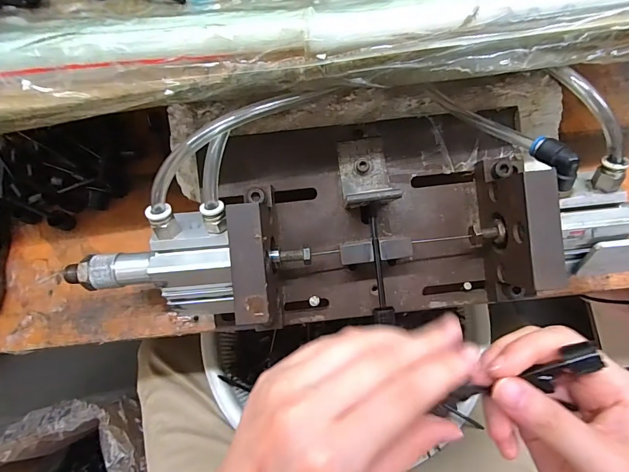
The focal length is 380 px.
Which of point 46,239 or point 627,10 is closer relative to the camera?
point 627,10

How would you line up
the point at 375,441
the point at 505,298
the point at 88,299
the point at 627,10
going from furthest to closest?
the point at 88,299
the point at 505,298
the point at 627,10
the point at 375,441

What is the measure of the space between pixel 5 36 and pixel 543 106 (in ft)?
1.18

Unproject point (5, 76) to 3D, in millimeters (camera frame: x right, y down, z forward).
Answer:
(-164, -85, 211)

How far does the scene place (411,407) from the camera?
15.7 centimetres

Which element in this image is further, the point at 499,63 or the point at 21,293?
the point at 21,293

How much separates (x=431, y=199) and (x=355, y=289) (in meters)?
0.09

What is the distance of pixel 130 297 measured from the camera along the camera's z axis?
1.065 ft

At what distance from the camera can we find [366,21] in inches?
7.68

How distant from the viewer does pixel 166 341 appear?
0.49 metres

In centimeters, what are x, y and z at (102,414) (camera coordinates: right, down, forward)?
(-29.2, 24.7, 54.0)

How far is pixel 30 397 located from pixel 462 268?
117.7cm

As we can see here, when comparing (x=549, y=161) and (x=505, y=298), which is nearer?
(x=549, y=161)

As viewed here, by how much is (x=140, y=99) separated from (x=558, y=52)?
23.6 cm

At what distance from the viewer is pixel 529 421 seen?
176mm

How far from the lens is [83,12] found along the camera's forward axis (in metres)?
0.23

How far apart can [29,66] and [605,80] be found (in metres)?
0.46

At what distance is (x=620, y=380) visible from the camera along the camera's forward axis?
0.18m

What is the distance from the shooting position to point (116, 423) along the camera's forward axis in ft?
1.79

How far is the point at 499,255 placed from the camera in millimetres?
256

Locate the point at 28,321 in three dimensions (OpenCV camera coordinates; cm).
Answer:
(-23.4, 7.0, 32.5)

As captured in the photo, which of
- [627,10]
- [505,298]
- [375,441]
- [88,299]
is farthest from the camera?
[88,299]

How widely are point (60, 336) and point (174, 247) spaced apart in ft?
0.54
